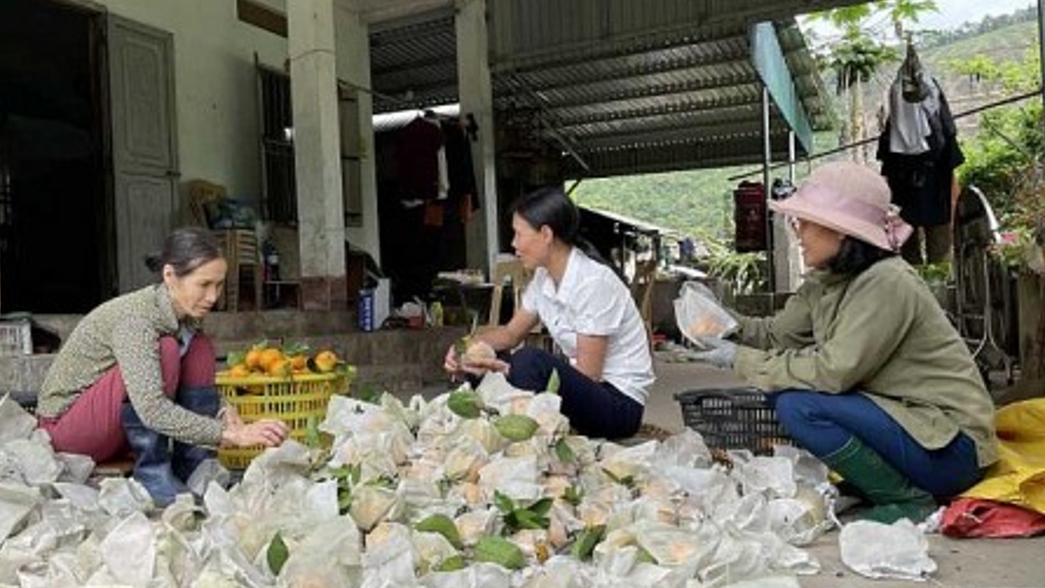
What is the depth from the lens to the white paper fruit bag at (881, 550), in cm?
260.9
